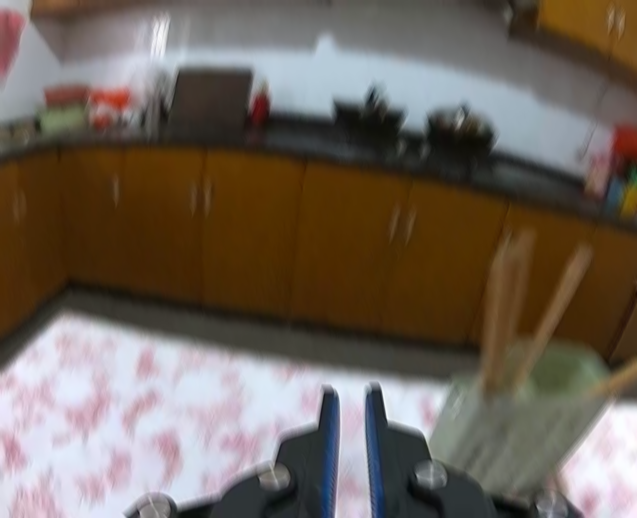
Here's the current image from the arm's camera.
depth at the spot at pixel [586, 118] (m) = 1.63
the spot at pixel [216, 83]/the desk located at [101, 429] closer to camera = desk located at [101, 429]
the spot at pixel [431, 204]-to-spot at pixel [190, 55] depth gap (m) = 0.42
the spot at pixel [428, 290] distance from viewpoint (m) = 1.50
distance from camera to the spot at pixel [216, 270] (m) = 1.57
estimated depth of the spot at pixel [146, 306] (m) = 1.67
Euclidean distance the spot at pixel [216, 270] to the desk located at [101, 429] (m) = 1.28
